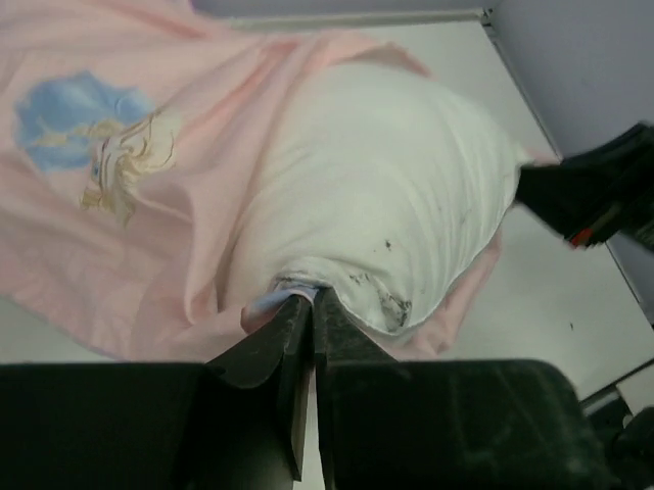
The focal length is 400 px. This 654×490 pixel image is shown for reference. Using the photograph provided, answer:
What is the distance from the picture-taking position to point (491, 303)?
595 millimetres

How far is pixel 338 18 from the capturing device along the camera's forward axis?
692 mm

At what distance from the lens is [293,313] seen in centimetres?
11.3

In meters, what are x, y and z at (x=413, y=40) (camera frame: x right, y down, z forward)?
(0.156, -0.393, 0.740)

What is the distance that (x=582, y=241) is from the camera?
339 millimetres

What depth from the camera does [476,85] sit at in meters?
0.744

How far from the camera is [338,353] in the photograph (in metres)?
0.086

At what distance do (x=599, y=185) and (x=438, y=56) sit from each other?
52.2cm

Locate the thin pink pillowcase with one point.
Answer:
[123, 255]

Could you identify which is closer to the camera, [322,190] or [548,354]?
[322,190]

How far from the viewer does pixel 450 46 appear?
29.96 inches

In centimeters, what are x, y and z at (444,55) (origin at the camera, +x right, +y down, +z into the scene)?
(21.5, -36.8, 74.7)

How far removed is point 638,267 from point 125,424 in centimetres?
86.1

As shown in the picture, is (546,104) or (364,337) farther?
(546,104)

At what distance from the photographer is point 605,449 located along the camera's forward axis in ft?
1.580

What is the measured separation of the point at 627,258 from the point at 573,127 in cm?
25.8

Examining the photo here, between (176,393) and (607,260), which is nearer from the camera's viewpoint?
(176,393)

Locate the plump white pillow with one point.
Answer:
[388,184]

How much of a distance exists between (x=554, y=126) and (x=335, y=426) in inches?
35.20
